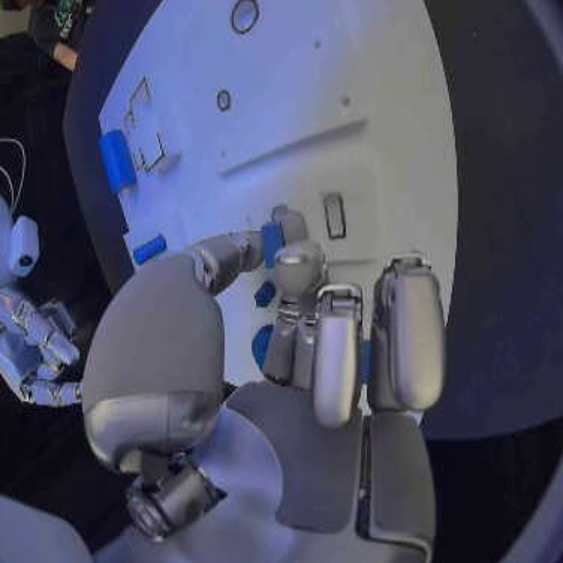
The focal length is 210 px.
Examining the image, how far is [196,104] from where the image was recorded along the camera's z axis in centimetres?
12.8

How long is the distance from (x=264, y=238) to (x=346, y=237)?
2.04 inches

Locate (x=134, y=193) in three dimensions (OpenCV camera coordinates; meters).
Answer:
(-0.190, -0.091, 0.210)

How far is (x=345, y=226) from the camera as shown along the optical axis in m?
0.122

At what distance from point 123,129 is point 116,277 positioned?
296 millimetres

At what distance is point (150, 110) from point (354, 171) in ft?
0.580

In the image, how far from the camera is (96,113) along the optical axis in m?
0.199

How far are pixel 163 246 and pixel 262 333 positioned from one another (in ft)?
0.429

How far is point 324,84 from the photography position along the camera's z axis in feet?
0.307

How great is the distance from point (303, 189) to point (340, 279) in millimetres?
56

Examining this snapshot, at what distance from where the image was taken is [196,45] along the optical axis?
0.352ft

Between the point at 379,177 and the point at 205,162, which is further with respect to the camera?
the point at 205,162

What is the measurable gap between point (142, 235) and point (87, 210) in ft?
1.028

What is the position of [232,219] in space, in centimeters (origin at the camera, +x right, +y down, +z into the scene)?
(-3.8, -4.0, 15.6)

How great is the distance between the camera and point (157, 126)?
0.135 metres

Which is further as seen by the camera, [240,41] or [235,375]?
[235,375]

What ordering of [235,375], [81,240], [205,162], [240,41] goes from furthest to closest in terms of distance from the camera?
[81,240] → [235,375] → [205,162] → [240,41]

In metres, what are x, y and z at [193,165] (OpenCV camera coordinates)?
(-0.074, -0.081, 0.154)

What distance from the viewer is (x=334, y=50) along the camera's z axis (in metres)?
0.084

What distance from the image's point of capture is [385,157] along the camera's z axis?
10.1 cm

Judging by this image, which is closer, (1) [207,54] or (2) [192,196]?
(1) [207,54]

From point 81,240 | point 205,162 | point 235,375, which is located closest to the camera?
point 205,162

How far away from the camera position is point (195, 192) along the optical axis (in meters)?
0.164
